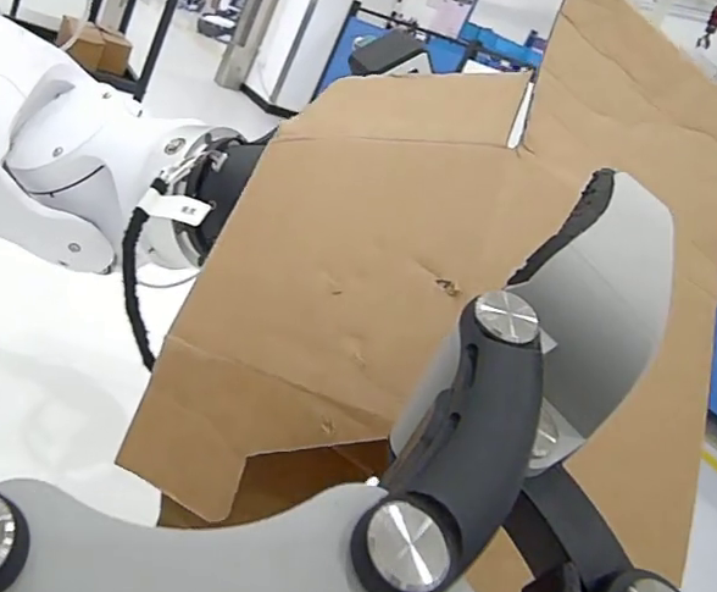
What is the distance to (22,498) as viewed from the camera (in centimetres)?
6.4

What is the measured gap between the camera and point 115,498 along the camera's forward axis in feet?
1.230

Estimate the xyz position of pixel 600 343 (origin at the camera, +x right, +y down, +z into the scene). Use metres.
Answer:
(0.033, 0.006, 0.096)

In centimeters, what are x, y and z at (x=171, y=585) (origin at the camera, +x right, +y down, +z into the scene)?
(-1.8, 2.7, 6.1)

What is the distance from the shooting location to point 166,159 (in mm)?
269

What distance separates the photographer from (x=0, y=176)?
244mm

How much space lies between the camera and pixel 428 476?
0.247ft

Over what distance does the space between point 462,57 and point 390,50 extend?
10.469 feet

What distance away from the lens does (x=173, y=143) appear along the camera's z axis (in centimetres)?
27.5

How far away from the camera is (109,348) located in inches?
18.71

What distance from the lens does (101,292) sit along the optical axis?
0.528m

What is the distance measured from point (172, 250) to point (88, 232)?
4.3cm

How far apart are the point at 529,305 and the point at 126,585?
0.212ft

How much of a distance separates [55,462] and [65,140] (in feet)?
0.691

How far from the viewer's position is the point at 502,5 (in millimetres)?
5274

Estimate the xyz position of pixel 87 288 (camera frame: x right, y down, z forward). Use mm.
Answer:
(-248, 2, 520)

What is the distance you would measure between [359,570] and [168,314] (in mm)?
523
